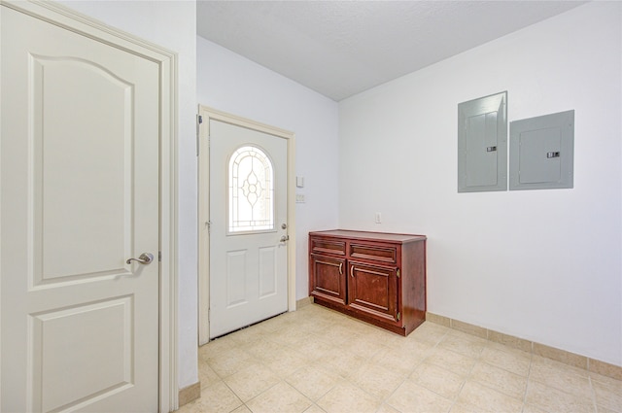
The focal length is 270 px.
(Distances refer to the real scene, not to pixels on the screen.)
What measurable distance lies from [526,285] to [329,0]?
2.71 metres

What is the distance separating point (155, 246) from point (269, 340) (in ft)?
4.61

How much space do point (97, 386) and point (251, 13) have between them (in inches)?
101

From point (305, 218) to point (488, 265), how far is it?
190 cm

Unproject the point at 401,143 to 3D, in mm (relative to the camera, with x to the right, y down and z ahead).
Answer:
(1022, -711, 2998)

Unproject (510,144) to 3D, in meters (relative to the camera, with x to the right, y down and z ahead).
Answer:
(1.70, -0.53, 2.27)

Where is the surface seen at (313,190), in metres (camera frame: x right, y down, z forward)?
(0.03, -0.19, 3.31)

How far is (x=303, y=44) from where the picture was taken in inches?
95.4

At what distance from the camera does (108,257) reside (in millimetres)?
1382

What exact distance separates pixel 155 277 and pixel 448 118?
9.29 ft

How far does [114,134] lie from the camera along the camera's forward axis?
1395mm

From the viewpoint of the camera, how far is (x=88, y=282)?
52.2 inches

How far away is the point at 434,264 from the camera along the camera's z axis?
108 inches

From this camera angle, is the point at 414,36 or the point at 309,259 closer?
the point at 414,36

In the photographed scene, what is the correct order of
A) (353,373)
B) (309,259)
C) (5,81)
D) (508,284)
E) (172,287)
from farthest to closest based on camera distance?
(309,259)
(508,284)
(353,373)
(172,287)
(5,81)

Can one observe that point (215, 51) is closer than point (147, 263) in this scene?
No

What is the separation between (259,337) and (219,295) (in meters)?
0.53

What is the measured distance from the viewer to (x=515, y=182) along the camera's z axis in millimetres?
2242

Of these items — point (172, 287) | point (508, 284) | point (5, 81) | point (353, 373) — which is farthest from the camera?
point (508, 284)

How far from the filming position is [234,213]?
2.58 meters

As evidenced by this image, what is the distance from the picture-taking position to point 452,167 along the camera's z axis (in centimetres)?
263

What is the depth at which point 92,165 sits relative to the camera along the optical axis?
133 cm

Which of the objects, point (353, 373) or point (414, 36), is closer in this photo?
point (353, 373)
